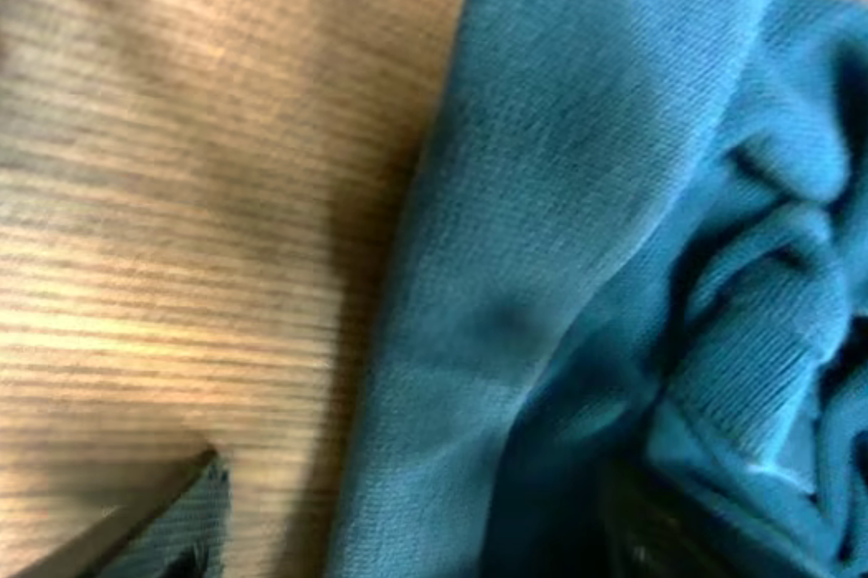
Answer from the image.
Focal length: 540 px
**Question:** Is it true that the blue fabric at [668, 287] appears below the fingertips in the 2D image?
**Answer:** No.

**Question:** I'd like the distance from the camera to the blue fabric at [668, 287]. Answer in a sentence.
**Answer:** From the viewpoint of this photo, the blue fabric is 11 centimetres away.

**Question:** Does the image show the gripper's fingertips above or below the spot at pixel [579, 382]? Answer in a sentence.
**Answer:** The gripper's fingertips appear below the spot at pixel [579, 382] in the image.

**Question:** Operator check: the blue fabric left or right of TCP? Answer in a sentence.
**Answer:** Compared with the jaws, the blue fabric is off to the right.

